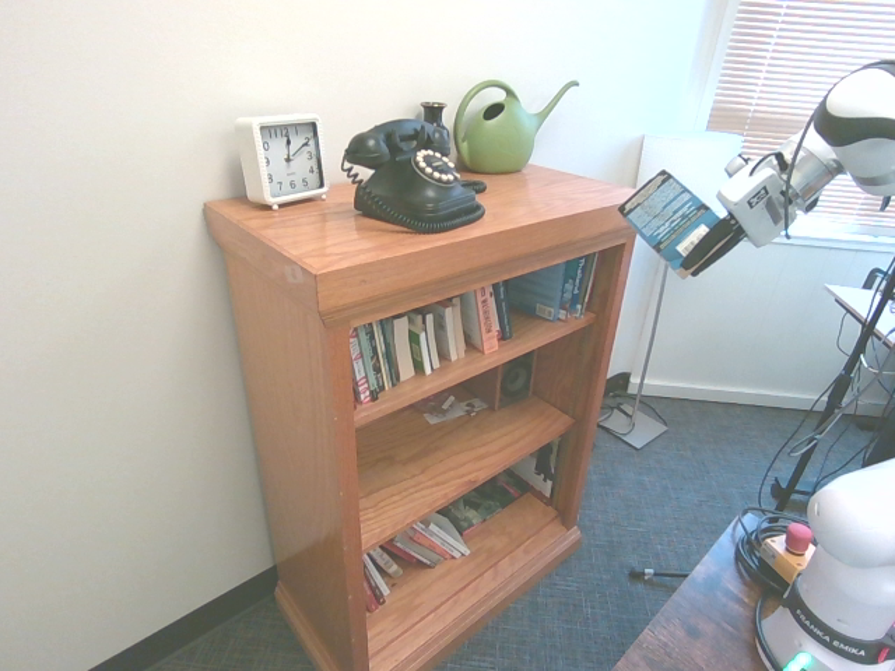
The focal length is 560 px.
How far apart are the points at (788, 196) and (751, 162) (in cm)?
8.9
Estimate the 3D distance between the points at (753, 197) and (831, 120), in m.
0.13
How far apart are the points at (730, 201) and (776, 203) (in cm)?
11.3
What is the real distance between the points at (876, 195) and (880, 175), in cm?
5.3
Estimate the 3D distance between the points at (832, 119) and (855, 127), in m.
0.03
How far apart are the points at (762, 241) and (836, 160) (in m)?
0.16
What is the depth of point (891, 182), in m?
0.72
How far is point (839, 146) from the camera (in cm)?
69.2
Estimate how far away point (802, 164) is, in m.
0.79
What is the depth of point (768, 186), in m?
0.80
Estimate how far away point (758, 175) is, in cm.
77.1
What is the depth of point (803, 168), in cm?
79.0
